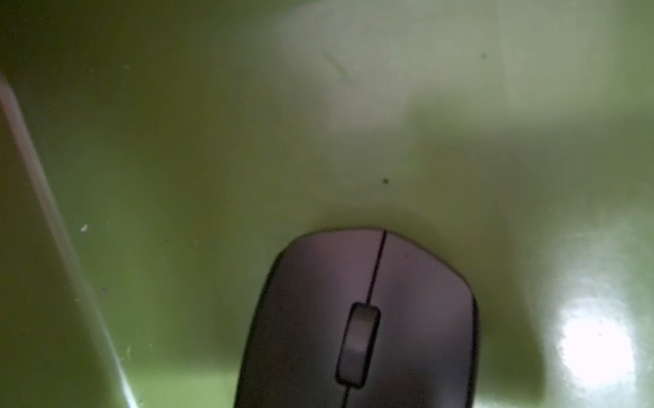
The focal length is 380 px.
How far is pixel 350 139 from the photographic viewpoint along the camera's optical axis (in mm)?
105

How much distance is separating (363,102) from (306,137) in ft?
0.059

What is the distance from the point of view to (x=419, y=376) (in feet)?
0.295

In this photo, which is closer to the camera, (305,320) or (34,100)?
(305,320)

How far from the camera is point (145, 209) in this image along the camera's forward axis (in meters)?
0.126

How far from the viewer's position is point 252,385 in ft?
0.342

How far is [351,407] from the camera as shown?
0.309 feet

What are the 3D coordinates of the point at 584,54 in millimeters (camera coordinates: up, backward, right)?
(33, -84, 61)

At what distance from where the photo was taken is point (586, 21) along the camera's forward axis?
0.083 metres

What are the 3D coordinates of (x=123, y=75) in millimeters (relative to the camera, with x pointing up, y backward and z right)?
(33, -121, -55)

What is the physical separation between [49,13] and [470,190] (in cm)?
12.4

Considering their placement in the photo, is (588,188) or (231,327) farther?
(231,327)

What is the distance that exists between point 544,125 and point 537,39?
1.9cm

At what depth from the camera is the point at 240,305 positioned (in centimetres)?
12.2

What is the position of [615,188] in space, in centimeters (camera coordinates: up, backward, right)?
(0.4, -8.6, 7.3)

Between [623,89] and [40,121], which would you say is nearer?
[623,89]

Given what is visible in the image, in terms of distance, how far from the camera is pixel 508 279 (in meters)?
0.097

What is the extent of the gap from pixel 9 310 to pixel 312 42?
0.109m

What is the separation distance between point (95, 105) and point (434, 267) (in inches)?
4.16

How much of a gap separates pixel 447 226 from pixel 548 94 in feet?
0.129

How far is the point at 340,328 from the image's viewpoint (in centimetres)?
9.6
